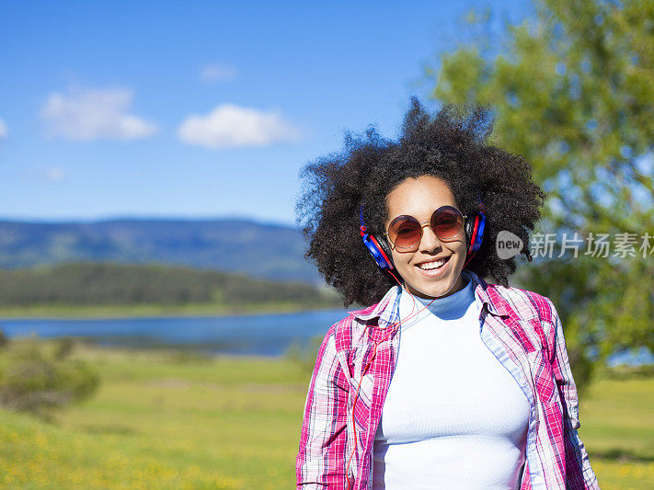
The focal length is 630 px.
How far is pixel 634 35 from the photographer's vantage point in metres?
9.83

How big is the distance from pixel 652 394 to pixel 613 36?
25.1 m

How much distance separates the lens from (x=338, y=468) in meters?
2.03

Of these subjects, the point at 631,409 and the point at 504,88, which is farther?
the point at 631,409

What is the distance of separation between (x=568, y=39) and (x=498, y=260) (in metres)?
9.81

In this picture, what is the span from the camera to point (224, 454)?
16.9m

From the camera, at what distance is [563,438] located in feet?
6.61

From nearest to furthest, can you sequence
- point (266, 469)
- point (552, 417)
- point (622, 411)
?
point (552, 417), point (266, 469), point (622, 411)

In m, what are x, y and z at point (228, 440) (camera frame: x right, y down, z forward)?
(-3.97, 7.90, 25.27)

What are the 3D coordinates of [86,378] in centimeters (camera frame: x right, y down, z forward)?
(-1184, 656, 3086)

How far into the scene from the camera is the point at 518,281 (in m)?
12.0

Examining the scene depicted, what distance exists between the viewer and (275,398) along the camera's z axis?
148 ft

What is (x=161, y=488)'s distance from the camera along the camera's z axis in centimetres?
948

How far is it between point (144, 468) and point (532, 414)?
10.9 meters

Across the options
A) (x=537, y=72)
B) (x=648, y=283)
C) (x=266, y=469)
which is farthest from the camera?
(x=266, y=469)

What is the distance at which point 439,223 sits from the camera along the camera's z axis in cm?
221

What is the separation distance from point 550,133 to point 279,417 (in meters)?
27.1

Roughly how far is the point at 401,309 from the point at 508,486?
676mm

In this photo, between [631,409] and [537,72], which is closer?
[537,72]

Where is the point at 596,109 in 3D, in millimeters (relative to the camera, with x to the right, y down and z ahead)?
(4689, -2352, 10853)

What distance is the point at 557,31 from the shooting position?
11.3 m

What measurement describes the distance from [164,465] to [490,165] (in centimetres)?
1132
